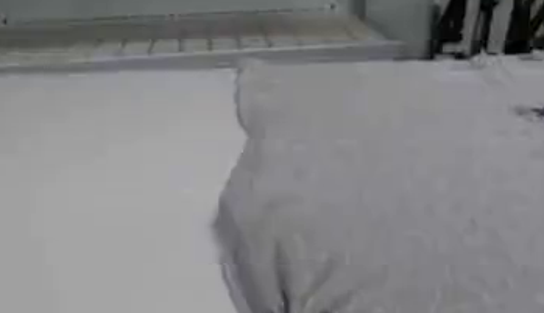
**Question:** Taking 8 in as the threshold, is the grey cloth at pixel (502,195) beyond it from the camera? Format: JSON
**Answer:** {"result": true}

**Question:** What distance is the spot at pixel (292,196) from the camera at (inches)? Format: JSON
**Answer:** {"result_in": 13.1}

**Question:** How far does the spot at pixel (97,10) lie from the point of view of this shot (inches)? Format: JSON
**Answer:** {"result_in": 50.2}

**Question:** Can you tell how far the spot at pixel (237,45) is from the camera (inches)? Format: JSON
**Answer:** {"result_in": 41.5}

**Question:** Find how much deeper the spot at pixel (130,56) is than the spot at pixel (158,217) in this image. Answer in inches. Format: JSON
**Answer:** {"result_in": 25.9}

**Question:** What depth would a depth sensor at the camera report for the spot at pixel (317,305) (inches)? Format: JSON
**Answer:** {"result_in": 9.3}

**Question:** depth of the spot at pixel (491,195)
Answer in inches. Format: JSON
**Answer:** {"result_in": 13.0}

